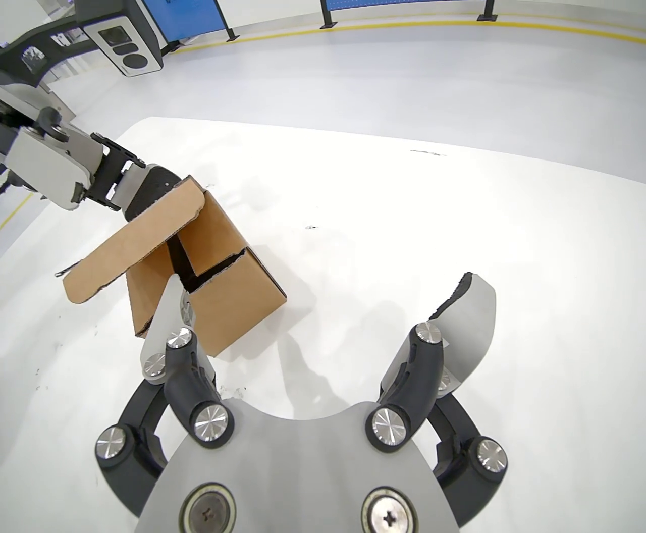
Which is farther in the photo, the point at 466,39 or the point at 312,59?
the point at 312,59

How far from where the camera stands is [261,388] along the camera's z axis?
186 mm

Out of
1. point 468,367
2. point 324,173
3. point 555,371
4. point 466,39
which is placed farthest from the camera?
point 466,39

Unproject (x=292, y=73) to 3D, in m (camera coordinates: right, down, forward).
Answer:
(-0.120, -1.589, 1.959)

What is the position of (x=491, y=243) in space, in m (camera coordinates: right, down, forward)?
(0.149, -0.016, 0.186)

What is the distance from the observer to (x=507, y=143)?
3.487 feet

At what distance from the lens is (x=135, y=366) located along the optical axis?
0.227 m

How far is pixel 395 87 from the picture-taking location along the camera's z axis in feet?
4.895

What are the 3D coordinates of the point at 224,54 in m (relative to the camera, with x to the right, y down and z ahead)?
(-0.949, -2.440, 2.694)

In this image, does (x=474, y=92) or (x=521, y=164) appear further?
(x=474, y=92)

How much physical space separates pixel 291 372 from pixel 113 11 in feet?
0.884

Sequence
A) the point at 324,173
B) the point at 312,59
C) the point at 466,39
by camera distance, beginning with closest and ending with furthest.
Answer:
the point at 324,173, the point at 466,39, the point at 312,59

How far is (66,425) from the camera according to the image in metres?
0.218

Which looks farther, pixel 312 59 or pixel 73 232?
pixel 312 59

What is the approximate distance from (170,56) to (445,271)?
4.749 m

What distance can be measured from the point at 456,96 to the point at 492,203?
159.3 cm

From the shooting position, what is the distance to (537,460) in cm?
12.0

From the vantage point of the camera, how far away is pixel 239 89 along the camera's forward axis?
208.2 centimetres

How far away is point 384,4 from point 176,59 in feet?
9.110

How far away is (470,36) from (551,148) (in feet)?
4.264

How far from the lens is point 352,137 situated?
296mm

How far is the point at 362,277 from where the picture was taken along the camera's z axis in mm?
206

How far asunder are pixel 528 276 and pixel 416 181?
5.02 inches
